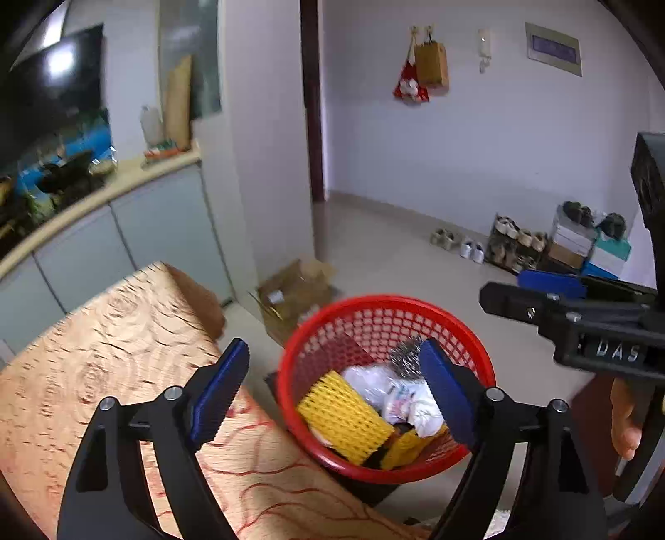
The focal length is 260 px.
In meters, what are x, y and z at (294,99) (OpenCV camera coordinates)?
(-0.133, -0.619, 0.736)

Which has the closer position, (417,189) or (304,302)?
(304,302)

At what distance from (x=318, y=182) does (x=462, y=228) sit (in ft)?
4.346

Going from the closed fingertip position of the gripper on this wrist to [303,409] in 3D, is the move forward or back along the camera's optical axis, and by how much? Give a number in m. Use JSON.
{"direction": "forward", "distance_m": 0.066}

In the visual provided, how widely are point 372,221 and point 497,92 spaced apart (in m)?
1.386

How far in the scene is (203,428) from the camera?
0.204ft

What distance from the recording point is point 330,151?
2.126 metres

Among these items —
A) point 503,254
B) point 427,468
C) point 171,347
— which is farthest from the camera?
point 503,254

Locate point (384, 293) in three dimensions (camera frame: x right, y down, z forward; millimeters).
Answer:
(272, 88, 1317)

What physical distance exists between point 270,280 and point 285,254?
0.402 feet

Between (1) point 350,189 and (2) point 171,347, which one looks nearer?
(2) point 171,347

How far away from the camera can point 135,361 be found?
0.208m

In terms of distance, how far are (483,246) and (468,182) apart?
45.5cm

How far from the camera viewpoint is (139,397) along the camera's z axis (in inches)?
6.89

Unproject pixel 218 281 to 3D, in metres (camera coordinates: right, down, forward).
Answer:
(-0.537, 0.027, 1.136)

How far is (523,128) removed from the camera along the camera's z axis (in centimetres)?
105.3

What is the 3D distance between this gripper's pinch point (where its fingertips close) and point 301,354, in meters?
0.134

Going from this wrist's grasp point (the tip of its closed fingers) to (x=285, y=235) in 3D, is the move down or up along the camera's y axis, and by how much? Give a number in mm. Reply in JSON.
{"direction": "up", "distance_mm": 196}

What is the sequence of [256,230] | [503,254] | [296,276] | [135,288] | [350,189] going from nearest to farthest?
1. [135,288]
2. [256,230]
3. [296,276]
4. [503,254]
5. [350,189]

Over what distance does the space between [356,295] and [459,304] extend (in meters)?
0.546

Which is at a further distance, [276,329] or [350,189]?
[350,189]

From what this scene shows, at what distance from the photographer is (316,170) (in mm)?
2177

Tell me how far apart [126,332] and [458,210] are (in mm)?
1943

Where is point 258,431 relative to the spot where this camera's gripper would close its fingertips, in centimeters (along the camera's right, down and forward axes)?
(-5.6, 8.6, 3.6)

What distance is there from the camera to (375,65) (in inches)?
55.33

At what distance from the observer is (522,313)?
10.2cm

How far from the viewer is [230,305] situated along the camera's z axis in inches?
49.93
